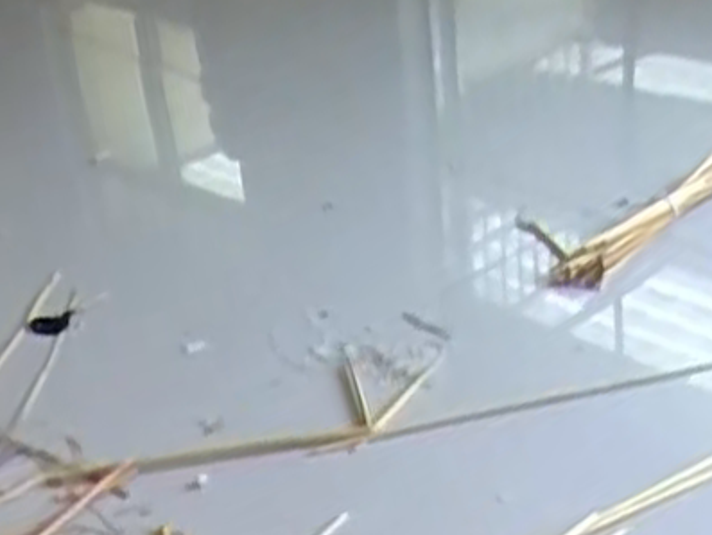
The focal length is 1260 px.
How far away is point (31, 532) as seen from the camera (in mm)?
1122

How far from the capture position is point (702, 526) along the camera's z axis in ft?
3.552

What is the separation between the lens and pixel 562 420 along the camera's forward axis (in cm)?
122.6

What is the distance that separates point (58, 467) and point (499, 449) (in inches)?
16.53

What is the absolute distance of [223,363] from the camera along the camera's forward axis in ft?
4.345

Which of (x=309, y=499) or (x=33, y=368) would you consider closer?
(x=309, y=499)

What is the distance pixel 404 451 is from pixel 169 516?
0.739 feet

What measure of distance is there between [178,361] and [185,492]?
0.635 ft

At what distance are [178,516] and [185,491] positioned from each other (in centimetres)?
3.2

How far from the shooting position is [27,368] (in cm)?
134.6

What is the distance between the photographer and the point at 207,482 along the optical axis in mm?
1178

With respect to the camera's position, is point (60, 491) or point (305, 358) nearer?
point (60, 491)

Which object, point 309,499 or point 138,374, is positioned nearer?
point 309,499

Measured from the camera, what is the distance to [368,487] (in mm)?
1142

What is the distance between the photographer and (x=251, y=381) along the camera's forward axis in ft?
4.332

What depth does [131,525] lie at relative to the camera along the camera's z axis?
1.136 m

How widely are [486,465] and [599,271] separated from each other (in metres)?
0.380

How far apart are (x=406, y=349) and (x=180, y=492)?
0.302m

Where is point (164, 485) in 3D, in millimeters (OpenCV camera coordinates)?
(-181, 205, 1177)

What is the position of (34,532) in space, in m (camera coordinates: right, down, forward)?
(-0.288, 0.237, 1.117)

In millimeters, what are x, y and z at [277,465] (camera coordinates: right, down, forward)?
(-75, 189, 1196)
